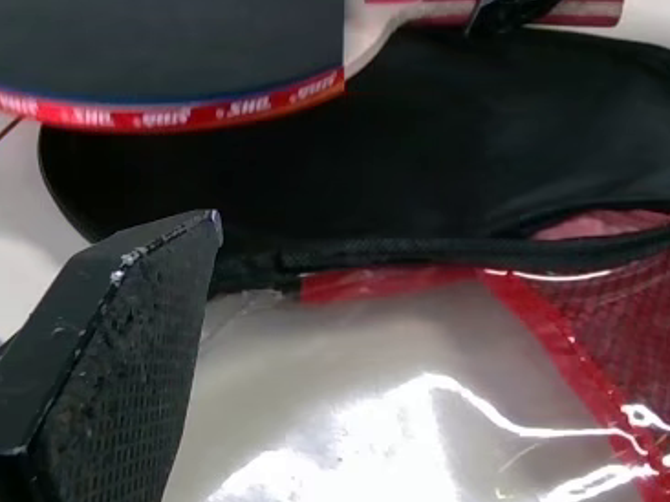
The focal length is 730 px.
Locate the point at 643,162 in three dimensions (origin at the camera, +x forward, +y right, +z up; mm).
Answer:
(260, 116, 33)

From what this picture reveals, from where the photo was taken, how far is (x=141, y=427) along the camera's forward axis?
78 millimetres

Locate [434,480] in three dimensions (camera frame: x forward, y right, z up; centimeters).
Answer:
(20.5, 2.8, -6.3)

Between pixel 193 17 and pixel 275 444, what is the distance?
13.4cm

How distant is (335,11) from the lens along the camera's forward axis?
236mm

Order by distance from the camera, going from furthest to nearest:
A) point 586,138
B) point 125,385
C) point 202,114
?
point 586,138 > point 202,114 > point 125,385

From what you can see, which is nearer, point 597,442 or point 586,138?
point 597,442

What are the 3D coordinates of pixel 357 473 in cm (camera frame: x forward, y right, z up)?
(20.8, 0.7, -6.2)

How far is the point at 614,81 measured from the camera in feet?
0.931

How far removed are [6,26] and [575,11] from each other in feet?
0.647

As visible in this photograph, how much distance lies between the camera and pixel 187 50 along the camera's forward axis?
22.0 cm

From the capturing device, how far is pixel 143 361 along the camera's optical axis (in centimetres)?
7.8

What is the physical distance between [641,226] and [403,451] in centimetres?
11.3

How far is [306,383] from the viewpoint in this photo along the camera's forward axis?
223mm

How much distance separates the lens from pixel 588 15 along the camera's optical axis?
26.4 centimetres

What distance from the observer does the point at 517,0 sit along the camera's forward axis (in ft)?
0.809

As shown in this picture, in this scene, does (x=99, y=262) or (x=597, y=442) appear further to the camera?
(x=597, y=442)

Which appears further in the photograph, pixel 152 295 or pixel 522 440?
pixel 522 440

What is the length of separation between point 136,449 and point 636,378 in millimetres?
177

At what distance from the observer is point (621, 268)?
0.776 feet

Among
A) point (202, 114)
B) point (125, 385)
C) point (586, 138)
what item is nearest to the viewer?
point (125, 385)

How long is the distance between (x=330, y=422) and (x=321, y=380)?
1.3cm
